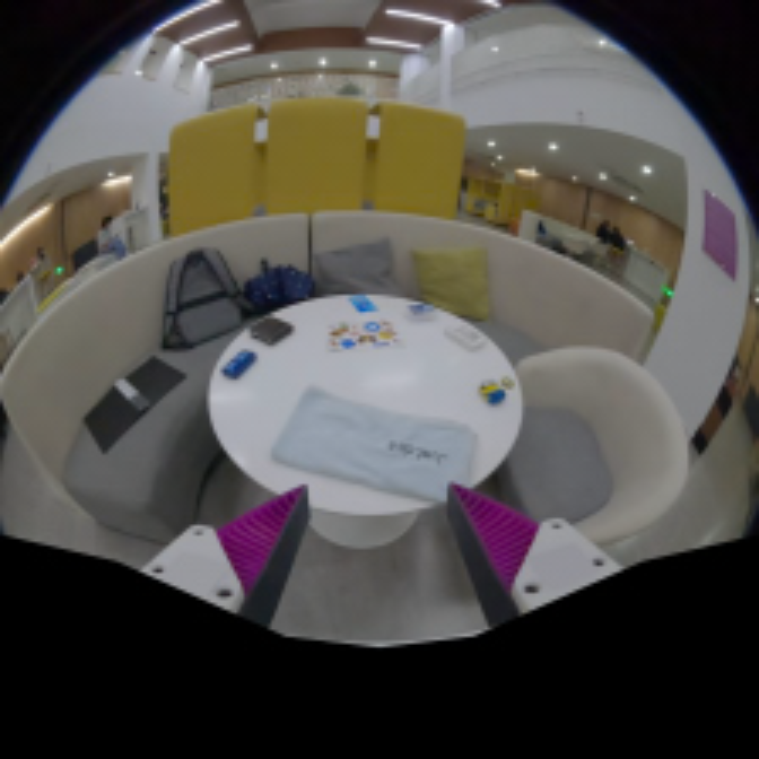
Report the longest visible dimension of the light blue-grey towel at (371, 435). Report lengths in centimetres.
It measures roughly 37.9 cm.
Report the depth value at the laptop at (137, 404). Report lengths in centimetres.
Looks like 83.9 cm.
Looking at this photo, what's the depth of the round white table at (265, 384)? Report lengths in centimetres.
Roughly 68.4 cm from the viewpoint.
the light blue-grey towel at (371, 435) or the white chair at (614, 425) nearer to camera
Looks like the light blue-grey towel.
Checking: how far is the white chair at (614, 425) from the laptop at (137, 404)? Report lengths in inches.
Somewhere around 69.7 in.
